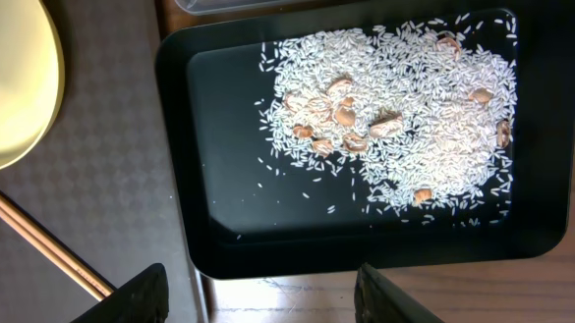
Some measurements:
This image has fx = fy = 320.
In the gripper's frame, what is the left/right and up/down move toward the yellow plate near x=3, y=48? Tell me briefly.
Shift 21 cm left and 6 cm up.
I need to line up with the black tray near x=294, y=241. How far sideways? Tell me briefly.
3 cm right or so.
How far from the camera would you say the black tray near x=294, y=241 is? Tell me briefly.
The camera is 28 cm from the black tray near x=294, y=241.
